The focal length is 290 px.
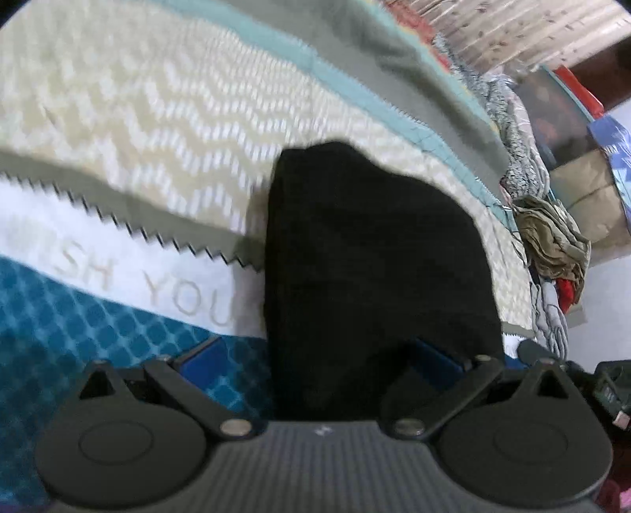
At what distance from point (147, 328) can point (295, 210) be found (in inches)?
3.86

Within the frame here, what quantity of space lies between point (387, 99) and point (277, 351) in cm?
46.2

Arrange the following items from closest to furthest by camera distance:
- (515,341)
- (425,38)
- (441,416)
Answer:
(441,416)
(515,341)
(425,38)

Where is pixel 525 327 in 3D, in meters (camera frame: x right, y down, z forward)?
(0.389, 0.108, 0.457)

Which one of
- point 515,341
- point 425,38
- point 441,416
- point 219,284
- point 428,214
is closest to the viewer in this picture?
point 441,416

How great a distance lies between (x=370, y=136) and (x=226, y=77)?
19.2cm

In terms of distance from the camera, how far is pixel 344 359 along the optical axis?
136 mm

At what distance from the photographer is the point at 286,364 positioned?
135 millimetres

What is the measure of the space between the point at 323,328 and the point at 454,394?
7.6cm

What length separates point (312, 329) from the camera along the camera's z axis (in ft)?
0.452

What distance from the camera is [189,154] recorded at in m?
0.166

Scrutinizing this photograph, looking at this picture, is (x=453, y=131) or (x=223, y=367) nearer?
(x=223, y=367)

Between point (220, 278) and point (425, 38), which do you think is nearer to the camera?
point (220, 278)

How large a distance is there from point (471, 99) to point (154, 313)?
84.9 centimetres

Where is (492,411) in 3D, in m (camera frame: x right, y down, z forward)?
(0.044, 0.036, 0.060)

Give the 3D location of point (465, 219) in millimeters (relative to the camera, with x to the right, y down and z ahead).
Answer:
(104, -37, 194)

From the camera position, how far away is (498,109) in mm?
903

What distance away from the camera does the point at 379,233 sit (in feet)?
0.547

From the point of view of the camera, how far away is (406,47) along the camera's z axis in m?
0.464

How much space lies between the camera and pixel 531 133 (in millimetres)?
854

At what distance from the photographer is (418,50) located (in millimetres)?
485

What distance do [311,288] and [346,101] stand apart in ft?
1.001

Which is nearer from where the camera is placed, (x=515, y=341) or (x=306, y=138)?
(x=306, y=138)
